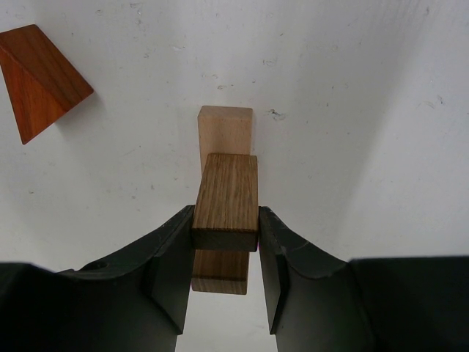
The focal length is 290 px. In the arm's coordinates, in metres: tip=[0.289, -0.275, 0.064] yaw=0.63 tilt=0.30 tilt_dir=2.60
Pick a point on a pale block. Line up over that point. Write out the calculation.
Pale block: at (225, 128)
Spot straight below the gripper: (225, 211)
Offset right in the picture ≈ -0.004 m
Offset up in the picture ≈ 0.030 m
Picture right, in the arm's axes = (cos(yaw), sin(yaw)) = (cos(0.63), sin(0.63)) = (0.808, 0.589)
Picture up, in the arm's axes = (-sin(yaw), cos(yaw)) = (-0.589, 0.808)
Move = offset right × picture right + offset up × picture up = -0.004 × (0.808, 0.589) + 0.030 × (-0.589, 0.808) = (-0.021, 0.022) m
Target = tip + move = (0.289, -0.275) + (-0.021, 0.022) = (0.268, -0.253) m
Length of the move = √((-0.021)² + 0.022²) = 0.030 m
Lined up already (within 0.02 m)? 0.030 ≥ 0.02, so no
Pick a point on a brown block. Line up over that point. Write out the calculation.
Brown block: at (226, 200)
Spot straight below the gripper: (225, 211)
Offset right in the picture ≈ 0.002 m
Offset up in the picture ≈ 0.011 m
Picture right, in the arm's axes = (cos(yaw), sin(yaw)) = (cos(0.63), sin(0.63)) = (0.808, 0.589)
Picture up, in the arm's axes = (-sin(yaw), cos(yaw)) = (-0.589, 0.808)
Move = offset right × picture right + offset up × picture up = 0.002 × (0.808, 0.589) + 0.011 × (-0.589, 0.808) = (-0.005, 0.010) m
Target = tip + move = (0.289, -0.275) + (-0.005, 0.010) = (0.284, -0.265) m
Length of the move = √((-0.005)² + 0.010²) = 0.011 m
Lined up already (within 0.02 m)? 0.011 < 0.02, so yes
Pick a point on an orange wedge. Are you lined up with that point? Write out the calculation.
Orange wedge: at (39, 77)
Spot straight below the gripper: (225, 211)
Offset right in the picture ≈ -0.092 m
Offset up in the picture ≈ 0.062 m
Picture right, in the arm's axes = (cos(yaw), sin(yaw)) = (cos(0.63), sin(0.63)) = (0.808, 0.589)
Picture up, in the arm's axes = (-sin(yaw), cos(yaw)) = (-0.589, 0.808)
Move = offset right × picture right + offset up × picture up = -0.092 × (0.808, 0.589) + 0.062 × (-0.589, 0.808) = (-0.111, -0.004) m
Target = tip + move = (0.289, -0.275) + (-0.111, -0.004) = (0.178, -0.279) m
Length of the move = √((-0.111)² + (-0.004)²) = 0.111 m
Lined up (within 0.02 m)? 0.111 ≥ 0.02, so no
